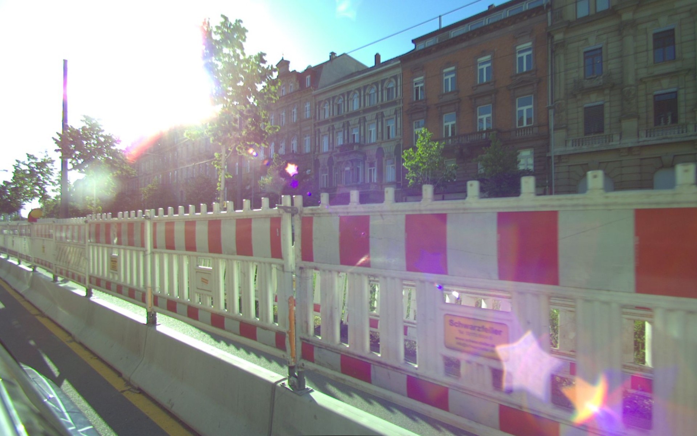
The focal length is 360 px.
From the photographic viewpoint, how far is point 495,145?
23209 mm

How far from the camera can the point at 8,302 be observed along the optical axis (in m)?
7.46

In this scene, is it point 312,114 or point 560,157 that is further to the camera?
point 560,157

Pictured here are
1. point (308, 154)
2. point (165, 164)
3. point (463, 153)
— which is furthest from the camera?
point (165, 164)

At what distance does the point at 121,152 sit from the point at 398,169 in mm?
23416

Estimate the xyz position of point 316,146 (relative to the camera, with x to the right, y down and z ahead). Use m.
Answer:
(-3.04, -7.76, 41.26)

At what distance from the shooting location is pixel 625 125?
22064 millimetres

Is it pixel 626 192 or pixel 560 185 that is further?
pixel 560 185

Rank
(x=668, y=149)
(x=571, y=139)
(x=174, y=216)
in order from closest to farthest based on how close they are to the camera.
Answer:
1. (x=668, y=149)
2. (x=571, y=139)
3. (x=174, y=216)

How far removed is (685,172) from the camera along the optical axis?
20.7 metres

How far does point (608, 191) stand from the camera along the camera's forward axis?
2320cm

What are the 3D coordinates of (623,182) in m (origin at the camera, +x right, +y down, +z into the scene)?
(17.28, -2.06, 22.36)

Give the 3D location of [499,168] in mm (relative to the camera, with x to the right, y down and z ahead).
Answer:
(9540, -2888, 22088)

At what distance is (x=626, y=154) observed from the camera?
2212 centimetres

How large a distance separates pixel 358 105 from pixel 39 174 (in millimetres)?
26402

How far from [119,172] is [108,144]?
49.6 inches

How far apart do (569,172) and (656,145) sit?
4.58 metres

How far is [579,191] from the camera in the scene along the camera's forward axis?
24.3 metres

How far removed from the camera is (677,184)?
2100 centimetres

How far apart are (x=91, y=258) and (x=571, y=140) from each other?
88.6 feet

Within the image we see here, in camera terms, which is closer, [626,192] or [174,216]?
[626,192]

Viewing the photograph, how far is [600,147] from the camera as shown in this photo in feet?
74.4

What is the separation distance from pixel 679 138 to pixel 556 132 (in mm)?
6229
